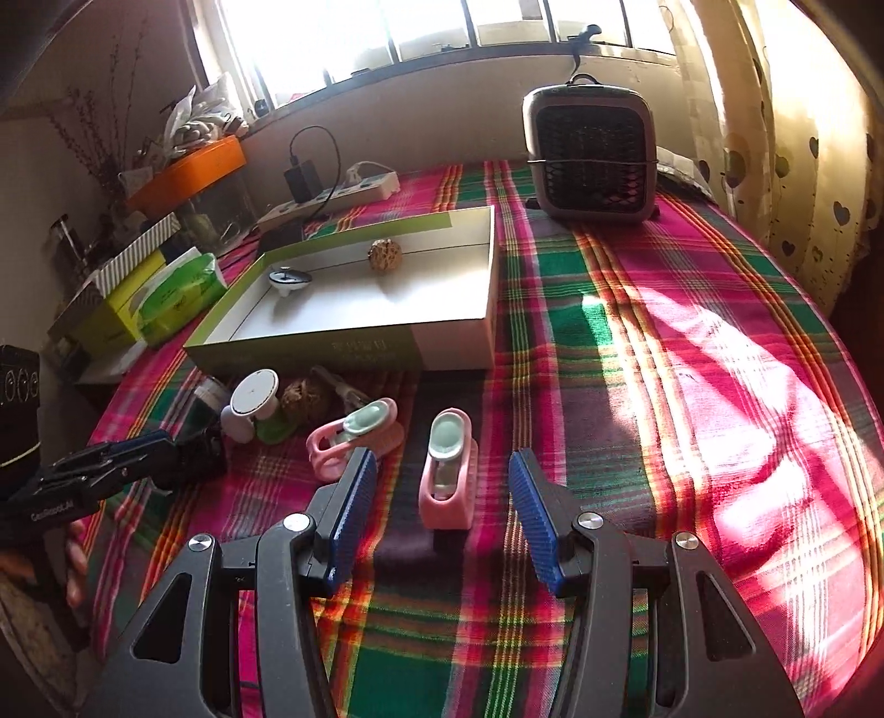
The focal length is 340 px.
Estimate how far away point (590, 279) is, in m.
0.22
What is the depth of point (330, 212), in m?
0.47
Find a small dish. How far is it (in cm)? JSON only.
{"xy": [290, 279], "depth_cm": 28.2}
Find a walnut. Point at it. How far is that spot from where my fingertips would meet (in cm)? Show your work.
Where the fingertips would meet: pixel (442, 464), depth ≈ 12.9 cm
Walnut: pixel (385, 254), depth ≈ 25.9 cm
Forward = object depth - fingertip depth = 25.9 - 12.9 = 13.0 cm
Right of the fingertips ≈ -4.4 cm
Down from the fingertips ≈ -12.9 cm
Distance = √(forward² + right² + down²) = √(13.0² + (-4.4)² + (-12.9)²) = 18.8 cm
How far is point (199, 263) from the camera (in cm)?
34.1
